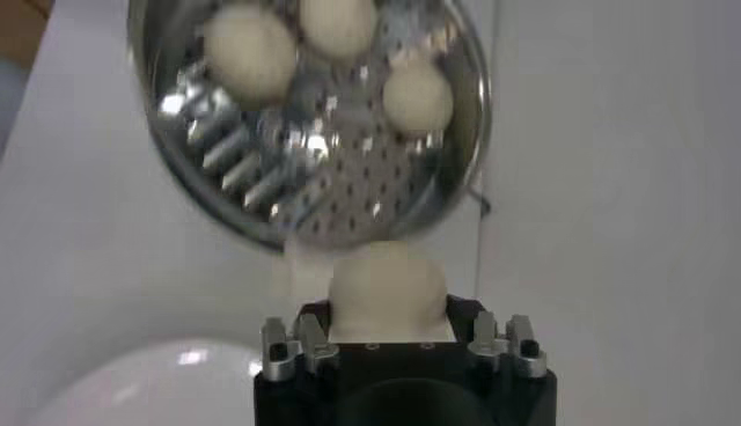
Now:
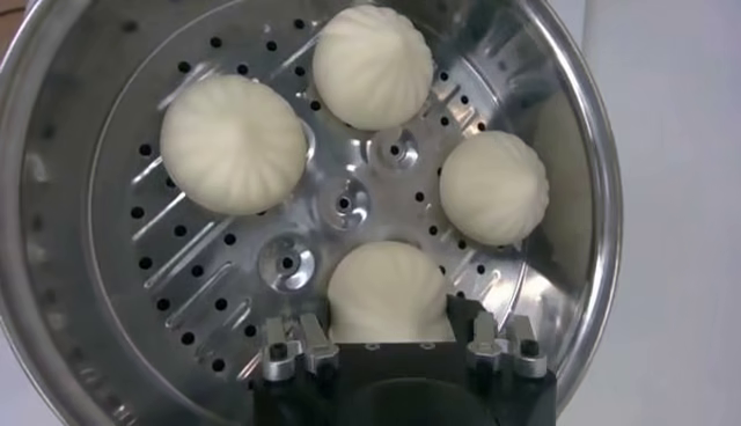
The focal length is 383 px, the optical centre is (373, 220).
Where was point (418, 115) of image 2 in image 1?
[369, 52]
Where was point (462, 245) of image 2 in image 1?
[399, 139]
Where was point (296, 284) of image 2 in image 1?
[289, 150]
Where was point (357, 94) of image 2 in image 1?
[330, 27]
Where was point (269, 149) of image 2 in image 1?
[277, 49]
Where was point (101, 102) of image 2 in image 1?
[165, 16]
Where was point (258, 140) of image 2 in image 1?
[271, 42]
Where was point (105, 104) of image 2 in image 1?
[167, 19]
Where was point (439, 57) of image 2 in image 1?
[382, 17]
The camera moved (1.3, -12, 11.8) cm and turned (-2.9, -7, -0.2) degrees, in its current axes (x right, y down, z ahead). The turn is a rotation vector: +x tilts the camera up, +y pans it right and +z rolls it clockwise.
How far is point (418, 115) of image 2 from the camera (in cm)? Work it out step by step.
Match in image 1: (369, 52)
Lens distortion: small
With the camera's turn undone = (369, 52) rotated by (2.9, 7, 0.2) degrees = (417, 27)
Parallax in y = 27 - 115 = -88 px
Pixels from centre = 27 - 220 = -193 px
Depth = (focal length · move down - pixels from centre · move ahead) / parallax = (383 · (-12) - (-193) · 11.8) / (-88) = (-4596 - (-2277.4)) / (-88) = -2318.6 / (-88) = 26.3 cm
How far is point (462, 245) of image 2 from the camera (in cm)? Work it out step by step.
Match in image 1: (399, 139)
Lens distortion: small
With the camera's turn undone = (399, 139) rotated by (2.9, 7, 0.2) degrees = (448, 117)
Parallax in y = 117 - 245 = -128 px
Pixels from centre = 117 - 220 = -103 px
Depth = (focal length · move down - pixels from centre · move ahead) / parallax = (383 · (-12) - (-103) · 11.8) / (-128) = (-4596 - (-1215.4)) / (-128) = -3380.6 / (-128) = 26.4 cm
